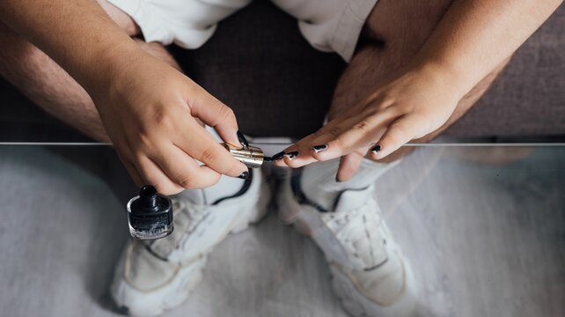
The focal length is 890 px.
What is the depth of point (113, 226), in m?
0.844
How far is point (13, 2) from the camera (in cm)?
77.6
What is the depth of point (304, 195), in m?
0.848
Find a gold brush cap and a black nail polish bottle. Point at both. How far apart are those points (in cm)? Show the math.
Gold brush cap: at (246, 155), depth: about 75.6 cm
Black nail polish bottle: at (150, 215), depth: about 77.2 cm
Gap in the image plane: about 9.9 cm
Depth gap = 77.2 - 75.6 = 1.6 cm
Straight-line distance = sqrt(gap in the image plane^2 + depth gap^2) = sqrt(9.9^2 + 1.6^2) = 10.0 cm
